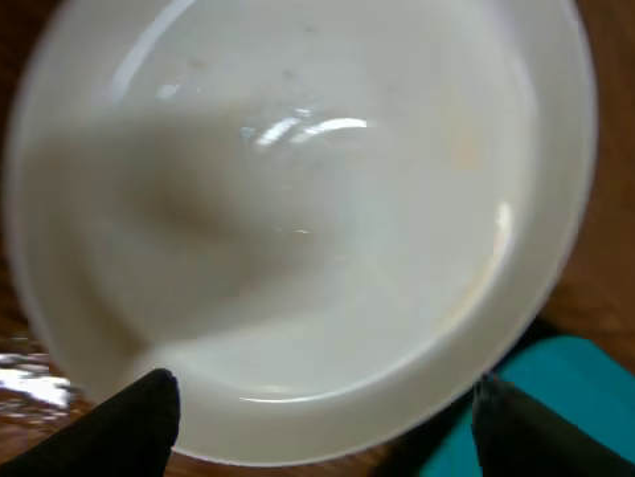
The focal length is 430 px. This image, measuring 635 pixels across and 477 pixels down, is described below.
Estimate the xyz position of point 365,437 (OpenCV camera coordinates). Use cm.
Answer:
(2.0, 8.0, 17.2)

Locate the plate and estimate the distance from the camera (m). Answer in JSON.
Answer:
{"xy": [296, 199], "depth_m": 0.155}

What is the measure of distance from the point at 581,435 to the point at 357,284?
0.112 meters

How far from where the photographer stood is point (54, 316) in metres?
0.124

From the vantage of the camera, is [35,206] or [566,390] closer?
[35,206]

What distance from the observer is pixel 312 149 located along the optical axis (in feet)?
0.496

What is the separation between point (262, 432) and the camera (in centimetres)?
16.4

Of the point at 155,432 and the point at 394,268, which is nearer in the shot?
the point at 155,432

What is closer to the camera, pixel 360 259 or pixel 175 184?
pixel 175 184

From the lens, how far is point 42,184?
4.89 inches

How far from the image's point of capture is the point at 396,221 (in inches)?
6.76

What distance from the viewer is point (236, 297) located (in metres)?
0.158

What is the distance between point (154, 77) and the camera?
12.7 cm

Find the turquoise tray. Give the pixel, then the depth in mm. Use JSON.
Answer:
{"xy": [623, 411], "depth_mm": 284}

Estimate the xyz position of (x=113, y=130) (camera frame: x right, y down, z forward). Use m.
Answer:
(-0.061, -0.032, 0.129)

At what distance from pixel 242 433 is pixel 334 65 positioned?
13.6 centimetres

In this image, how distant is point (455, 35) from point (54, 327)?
16.0cm

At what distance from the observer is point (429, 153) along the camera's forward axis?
16.7cm

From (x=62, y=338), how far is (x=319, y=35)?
0.121 meters
